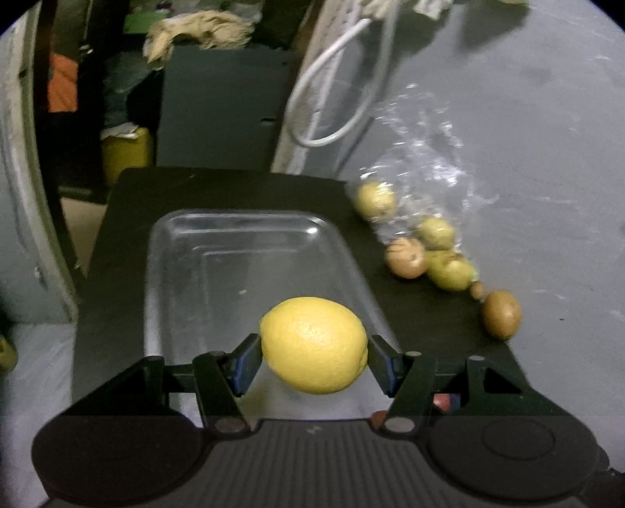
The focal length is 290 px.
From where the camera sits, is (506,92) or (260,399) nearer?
(260,399)

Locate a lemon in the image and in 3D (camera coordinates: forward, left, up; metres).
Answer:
(313, 344), at (0.137, 0.000, -0.036)

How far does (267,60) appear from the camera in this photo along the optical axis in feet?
2.534

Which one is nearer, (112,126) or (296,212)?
(296,212)

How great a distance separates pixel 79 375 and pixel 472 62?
2.037ft

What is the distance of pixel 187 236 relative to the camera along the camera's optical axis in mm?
280

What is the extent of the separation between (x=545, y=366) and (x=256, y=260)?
38.1 centimetres

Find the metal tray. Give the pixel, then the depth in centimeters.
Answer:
(250,250), 29.5 centimeters

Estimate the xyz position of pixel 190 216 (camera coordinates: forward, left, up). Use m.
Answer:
(0.284, 0.131, 0.057)

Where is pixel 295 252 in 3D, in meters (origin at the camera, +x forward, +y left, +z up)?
(0.314, 0.021, 0.019)

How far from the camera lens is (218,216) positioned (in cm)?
29.8

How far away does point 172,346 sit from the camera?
0.198 m

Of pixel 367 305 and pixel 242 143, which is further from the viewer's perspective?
pixel 242 143

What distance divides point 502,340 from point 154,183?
0.509 meters

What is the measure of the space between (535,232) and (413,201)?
0.571 feet

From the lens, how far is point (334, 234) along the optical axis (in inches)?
13.13

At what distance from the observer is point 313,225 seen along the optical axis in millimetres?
342

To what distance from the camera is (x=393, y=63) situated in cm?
48.9

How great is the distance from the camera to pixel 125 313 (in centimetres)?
20.2
